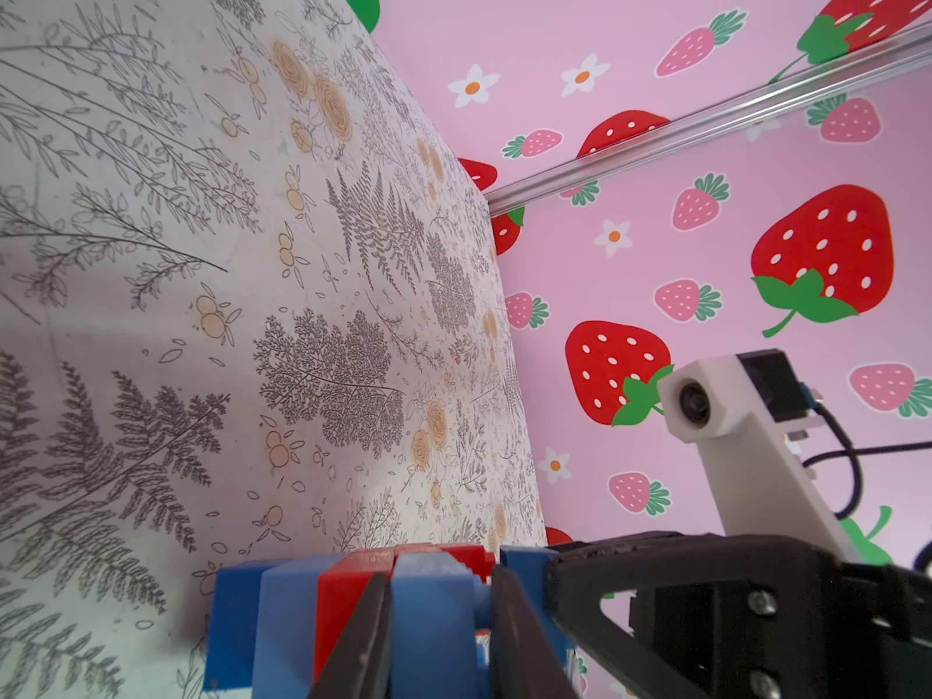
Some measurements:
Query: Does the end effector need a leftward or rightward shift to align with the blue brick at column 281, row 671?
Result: left
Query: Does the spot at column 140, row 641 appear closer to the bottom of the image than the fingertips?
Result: yes
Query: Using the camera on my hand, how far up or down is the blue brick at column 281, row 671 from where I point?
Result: 34 mm down
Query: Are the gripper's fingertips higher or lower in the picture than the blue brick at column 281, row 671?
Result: higher
